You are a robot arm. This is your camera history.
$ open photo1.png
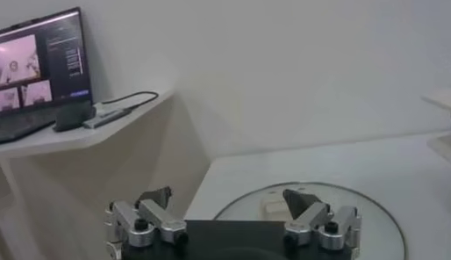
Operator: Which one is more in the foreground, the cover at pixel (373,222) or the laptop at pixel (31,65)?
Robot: the cover
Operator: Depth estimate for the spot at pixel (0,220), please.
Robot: ~0.812 m
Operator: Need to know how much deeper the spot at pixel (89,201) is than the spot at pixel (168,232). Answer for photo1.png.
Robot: ~0.780 m
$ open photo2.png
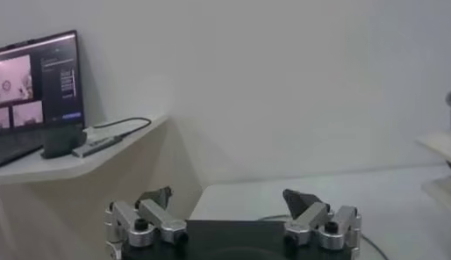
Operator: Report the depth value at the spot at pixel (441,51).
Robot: ~0.590 m
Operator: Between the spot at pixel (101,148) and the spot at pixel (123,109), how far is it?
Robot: ~0.307 m
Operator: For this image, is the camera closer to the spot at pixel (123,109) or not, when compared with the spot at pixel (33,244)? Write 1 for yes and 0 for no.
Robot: 1
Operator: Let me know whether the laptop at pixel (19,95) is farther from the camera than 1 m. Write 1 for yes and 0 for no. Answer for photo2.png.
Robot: 0
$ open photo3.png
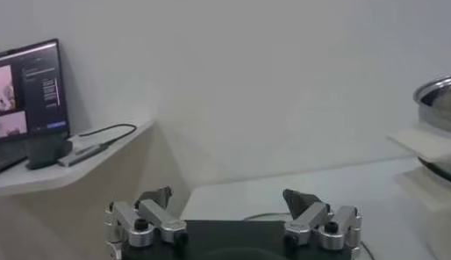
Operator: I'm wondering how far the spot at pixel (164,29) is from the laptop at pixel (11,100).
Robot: ~0.461 m
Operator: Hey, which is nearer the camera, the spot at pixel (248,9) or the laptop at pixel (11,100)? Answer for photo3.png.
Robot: the spot at pixel (248,9)
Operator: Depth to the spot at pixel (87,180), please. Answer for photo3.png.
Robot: ~0.829 m
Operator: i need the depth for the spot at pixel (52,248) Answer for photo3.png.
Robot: ~0.920 m
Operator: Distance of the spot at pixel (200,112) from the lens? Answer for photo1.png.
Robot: ~0.754 m
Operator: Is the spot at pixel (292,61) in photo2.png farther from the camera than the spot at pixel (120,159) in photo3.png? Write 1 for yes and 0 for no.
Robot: 0
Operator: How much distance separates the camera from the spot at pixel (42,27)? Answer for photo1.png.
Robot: ~0.752 m
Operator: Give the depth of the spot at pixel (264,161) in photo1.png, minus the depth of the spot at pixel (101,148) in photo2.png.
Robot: 0.211 m
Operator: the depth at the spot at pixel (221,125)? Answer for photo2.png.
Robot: ~0.722 m
